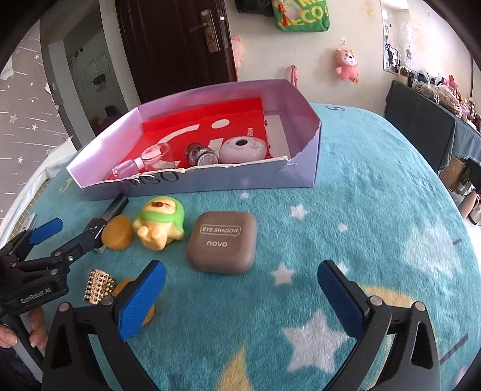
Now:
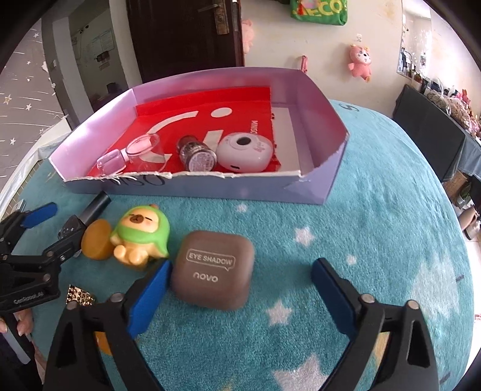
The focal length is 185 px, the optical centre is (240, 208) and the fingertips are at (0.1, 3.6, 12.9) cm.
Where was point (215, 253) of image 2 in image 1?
[223, 225]
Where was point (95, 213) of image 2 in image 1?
[117, 211]
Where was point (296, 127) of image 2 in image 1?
[287, 129]
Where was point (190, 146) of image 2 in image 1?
[196, 150]
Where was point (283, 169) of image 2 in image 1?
[273, 157]
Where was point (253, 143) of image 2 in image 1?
[249, 143]
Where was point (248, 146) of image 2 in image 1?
[245, 146]
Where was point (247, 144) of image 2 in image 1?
[244, 144]
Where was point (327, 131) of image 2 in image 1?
[309, 126]
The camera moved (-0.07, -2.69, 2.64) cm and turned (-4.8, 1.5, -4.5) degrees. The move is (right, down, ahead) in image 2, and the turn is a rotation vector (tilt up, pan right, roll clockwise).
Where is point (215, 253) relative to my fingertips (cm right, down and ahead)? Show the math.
Match in image 1: (223, 225)
Lens distortion: small
With the camera's turn undone = (223, 225) rotated by (4.8, -1.5, 4.5) degrees = (218, 208)
Shift in y = 208 − 253 = -45 px
Pixels from centre = 208 − 208 = 0 px
Depth = (focal length × move down − pixels from centre × move ahead) / shift = (185 × (-2.69) − 0 × 2.64) / (-45) = (-497.65 − 0) / (-45) = -497.65 / (-45) = 11.1 cm
Right of the camera = (x − centre x) × depth / focal length = (215 − 240) × 11.1 / 185 = -1.5 cm
Down from the camera = (y − centre y) × depth / focal length = (253 − 208) × 11.1 / 185 = 2.7 cm
Offset = (right, down, depth) − fingertips = (-1.5, 2.7, 11.1) − (0.1, 3.6, 12.9) = (-1.6, -0.9, -1.8) cm
Between the fingers? maybe
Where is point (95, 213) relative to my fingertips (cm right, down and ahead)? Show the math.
Match in image 1: (117, 211)
Lens distortion: too large to triangulate
Estimated depth ≈ 14.4 cm
Right of the camera ≈ -14.7 cm
Down from the camera ≈ 0.5 cm
Offset = (right, down, depth) − fingertips = (-14.7, 0.5, 14.4) − (0.1, 3.6, 12.9) = (-14.8, -3.1, 1.5) cm
Between the fingers? no
